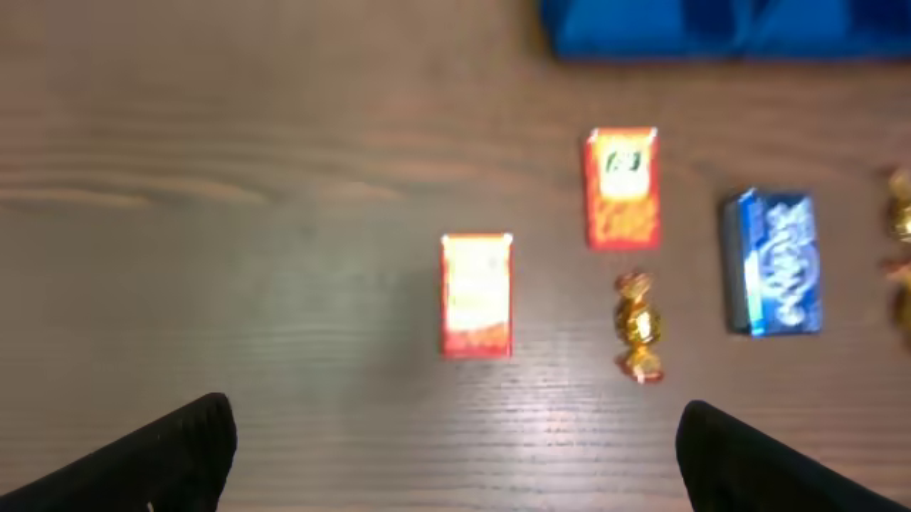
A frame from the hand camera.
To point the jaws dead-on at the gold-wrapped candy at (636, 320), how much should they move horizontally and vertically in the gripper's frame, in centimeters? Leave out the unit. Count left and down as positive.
[-9.7, 7.2]
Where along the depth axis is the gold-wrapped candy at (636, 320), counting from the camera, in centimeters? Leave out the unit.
25.7
